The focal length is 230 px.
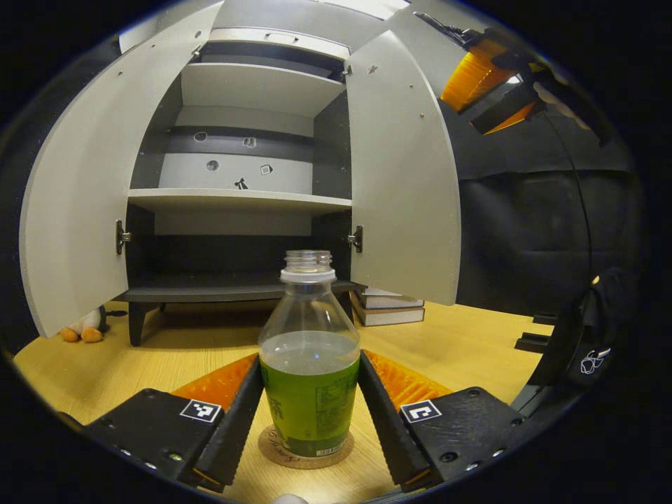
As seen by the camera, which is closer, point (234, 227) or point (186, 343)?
point (186, 343)

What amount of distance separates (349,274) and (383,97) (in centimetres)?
43.4

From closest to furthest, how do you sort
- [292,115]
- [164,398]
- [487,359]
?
[164,398] < [487,359] < [292,115]

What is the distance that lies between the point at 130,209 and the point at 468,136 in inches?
58.78

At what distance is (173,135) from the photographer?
0.44 metres

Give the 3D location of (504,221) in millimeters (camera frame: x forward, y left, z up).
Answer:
(962, -931, 189)

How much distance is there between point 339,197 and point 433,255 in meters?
0.31

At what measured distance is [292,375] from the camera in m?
0.09

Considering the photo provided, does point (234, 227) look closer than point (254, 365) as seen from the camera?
No

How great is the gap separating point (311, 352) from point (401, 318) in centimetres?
46.0

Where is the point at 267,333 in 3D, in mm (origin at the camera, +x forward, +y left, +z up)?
(109, 36, -50)

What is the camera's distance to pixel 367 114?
40.1 cm

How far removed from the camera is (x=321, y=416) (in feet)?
0.31

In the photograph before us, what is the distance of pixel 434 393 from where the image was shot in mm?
81

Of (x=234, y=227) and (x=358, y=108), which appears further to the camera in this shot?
(x=234, y=227)

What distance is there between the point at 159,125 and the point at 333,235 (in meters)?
0.54

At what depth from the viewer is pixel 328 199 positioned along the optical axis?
0.43 m

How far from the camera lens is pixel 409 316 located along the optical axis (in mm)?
509

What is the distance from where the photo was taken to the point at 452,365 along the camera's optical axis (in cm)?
30.7

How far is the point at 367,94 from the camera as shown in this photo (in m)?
0.39

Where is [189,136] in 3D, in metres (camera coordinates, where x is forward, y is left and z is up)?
(0.470, 0.419, 0.393)

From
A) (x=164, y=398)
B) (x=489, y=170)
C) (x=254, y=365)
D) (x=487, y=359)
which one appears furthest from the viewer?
(x=489, y=170)

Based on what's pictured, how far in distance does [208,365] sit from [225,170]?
0.56 m
